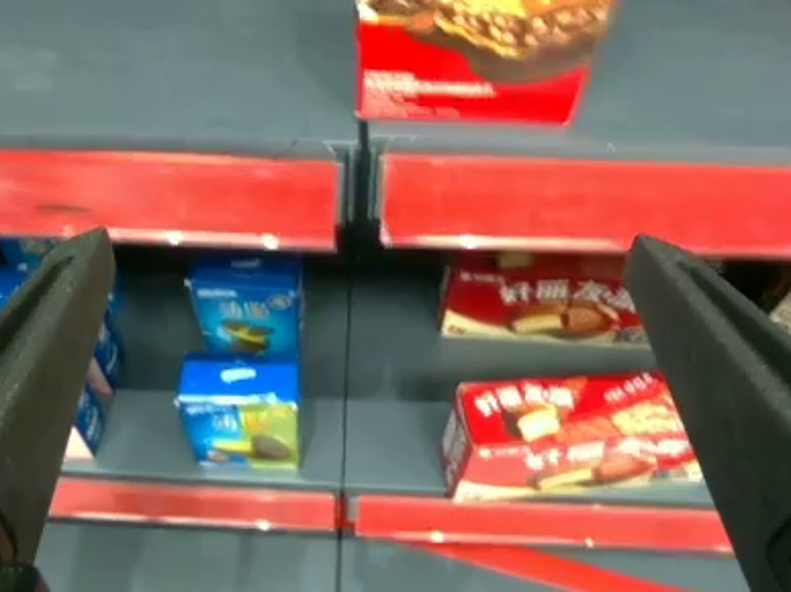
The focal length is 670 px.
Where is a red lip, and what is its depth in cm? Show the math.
Location: (3, 182)
Edges: (6, 235), (9, 149)
Size in the image = sqrt((9 - 6)^2 + (235 - 149)^2) = 86 px
True size: about 4.1 cm
Depth = focal length * true size / size in the image = 670 * 4.1 / 86 = 31.9 cm
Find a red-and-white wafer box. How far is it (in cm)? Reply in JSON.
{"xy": [487, 9], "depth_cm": 25.1}
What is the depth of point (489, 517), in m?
0.59
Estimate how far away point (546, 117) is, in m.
0.29
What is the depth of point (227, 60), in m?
0.35
